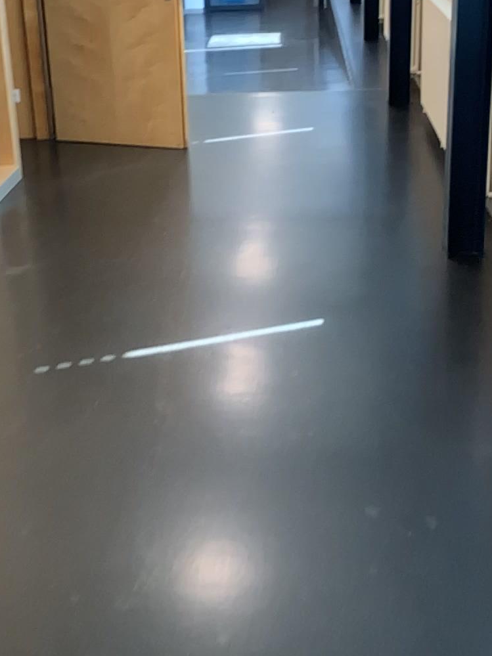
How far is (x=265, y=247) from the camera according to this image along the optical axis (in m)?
4.70

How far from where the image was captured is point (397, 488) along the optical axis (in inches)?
116

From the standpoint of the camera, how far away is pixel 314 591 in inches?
100

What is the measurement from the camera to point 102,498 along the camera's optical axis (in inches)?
115

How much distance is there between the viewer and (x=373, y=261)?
449 centimetres

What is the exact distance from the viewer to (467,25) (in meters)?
4.17

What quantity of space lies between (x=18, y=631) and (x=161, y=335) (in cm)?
160

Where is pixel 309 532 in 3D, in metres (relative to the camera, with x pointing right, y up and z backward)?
(0.16, -0.52, -2.76)

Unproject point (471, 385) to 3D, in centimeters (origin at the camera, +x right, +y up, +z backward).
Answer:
(73, -18, -346)

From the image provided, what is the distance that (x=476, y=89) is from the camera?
4.55 meters

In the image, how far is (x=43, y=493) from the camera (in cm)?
296

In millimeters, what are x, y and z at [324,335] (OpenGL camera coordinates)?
(282, -26, -3849)

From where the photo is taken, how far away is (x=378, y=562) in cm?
264
